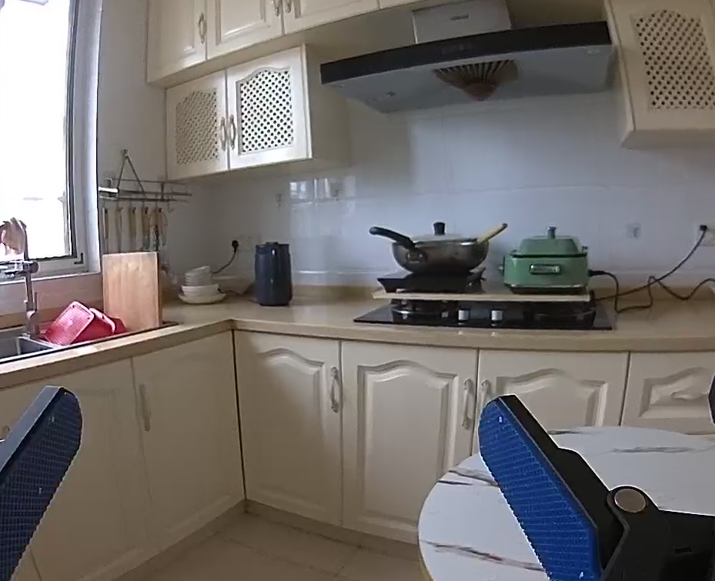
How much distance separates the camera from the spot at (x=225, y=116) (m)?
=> 2.0
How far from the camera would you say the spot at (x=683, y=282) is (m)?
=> 1.5
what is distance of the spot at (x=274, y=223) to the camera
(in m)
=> 2.3
